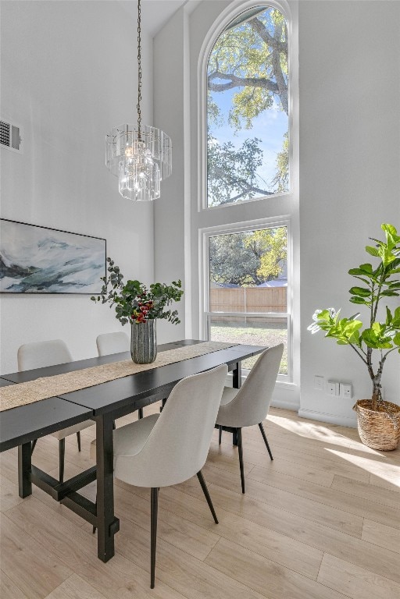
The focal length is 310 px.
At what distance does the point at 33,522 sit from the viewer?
168 cm

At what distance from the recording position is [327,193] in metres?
2.99

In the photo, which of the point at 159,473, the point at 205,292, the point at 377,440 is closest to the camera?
the point at 159,473

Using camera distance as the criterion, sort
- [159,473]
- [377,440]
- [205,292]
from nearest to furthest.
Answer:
1. [159,473]
2. [377,440]
3. [205,292]

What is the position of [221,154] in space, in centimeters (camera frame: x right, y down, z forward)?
(28, -187, 405)

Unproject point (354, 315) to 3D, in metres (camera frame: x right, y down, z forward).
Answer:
(1.38, 0.14, 2.80)

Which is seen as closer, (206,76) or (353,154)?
(353,154)

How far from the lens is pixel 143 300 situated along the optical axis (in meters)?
2.08

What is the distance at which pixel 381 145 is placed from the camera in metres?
2.74

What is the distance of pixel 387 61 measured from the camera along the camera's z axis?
2.71 m

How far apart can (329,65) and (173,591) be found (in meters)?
4.06

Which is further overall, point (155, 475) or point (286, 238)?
point (286, 238)

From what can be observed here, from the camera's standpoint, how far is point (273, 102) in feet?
11.9

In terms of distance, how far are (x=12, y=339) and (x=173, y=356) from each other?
1557mm

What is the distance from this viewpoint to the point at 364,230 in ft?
9.29

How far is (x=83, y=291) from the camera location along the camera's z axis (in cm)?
343

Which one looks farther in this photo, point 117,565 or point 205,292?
point 205,292

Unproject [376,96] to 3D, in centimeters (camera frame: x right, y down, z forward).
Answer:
(155, -179, 277)

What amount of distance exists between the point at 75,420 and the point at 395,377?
8.69ft

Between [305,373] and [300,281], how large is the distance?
0.93 m

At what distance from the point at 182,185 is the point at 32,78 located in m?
1.88

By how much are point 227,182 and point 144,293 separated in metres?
2.48

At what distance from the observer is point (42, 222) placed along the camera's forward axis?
10.0ft
